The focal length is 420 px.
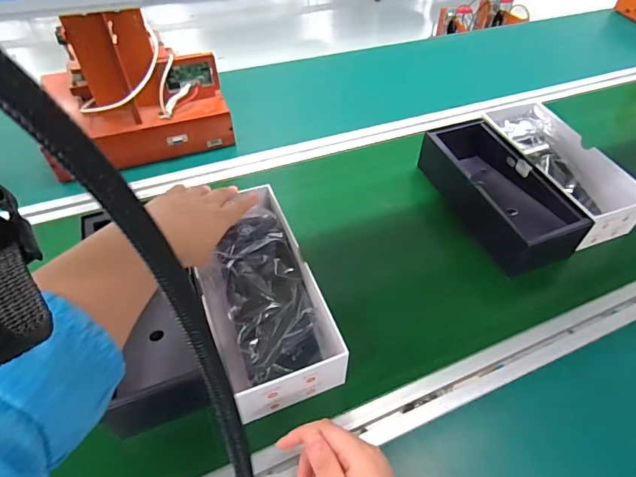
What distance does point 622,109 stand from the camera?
110.3 cm

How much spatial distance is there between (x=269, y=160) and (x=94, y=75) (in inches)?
10.79

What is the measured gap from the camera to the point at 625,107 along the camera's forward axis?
1.10m

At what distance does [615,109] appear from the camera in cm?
112.3

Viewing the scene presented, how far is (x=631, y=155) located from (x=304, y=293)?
1.14 meters

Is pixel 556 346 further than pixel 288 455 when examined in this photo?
Yes

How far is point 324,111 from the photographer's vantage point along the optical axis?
131.2 centimetres

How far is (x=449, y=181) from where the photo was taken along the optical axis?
620 mm

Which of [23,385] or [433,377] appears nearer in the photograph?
[23,385]

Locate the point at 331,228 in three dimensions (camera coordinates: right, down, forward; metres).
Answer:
(0.022, -0.015, 0.637)

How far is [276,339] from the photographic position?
1.473 ft

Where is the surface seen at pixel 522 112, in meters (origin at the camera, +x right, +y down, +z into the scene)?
(0.361, -0.223, 0.716)

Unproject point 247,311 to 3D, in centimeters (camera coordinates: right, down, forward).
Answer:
(-7.7, 8.2, 47.7)

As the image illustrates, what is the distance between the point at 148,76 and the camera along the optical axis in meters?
0.64

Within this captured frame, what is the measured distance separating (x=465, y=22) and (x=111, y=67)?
2.03 m

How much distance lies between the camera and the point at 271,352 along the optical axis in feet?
1.45

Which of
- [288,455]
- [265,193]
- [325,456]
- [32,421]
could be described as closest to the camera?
[32,421]

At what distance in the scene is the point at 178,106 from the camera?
26.65 inches

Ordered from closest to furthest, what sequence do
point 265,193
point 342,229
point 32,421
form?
point 32,421 → point 265,193 → point 342,229

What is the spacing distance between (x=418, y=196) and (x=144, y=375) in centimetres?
49.8

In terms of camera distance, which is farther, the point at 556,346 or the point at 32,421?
the point at 556,346

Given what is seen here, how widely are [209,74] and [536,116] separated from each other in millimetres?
557

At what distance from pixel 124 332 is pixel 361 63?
1164mm
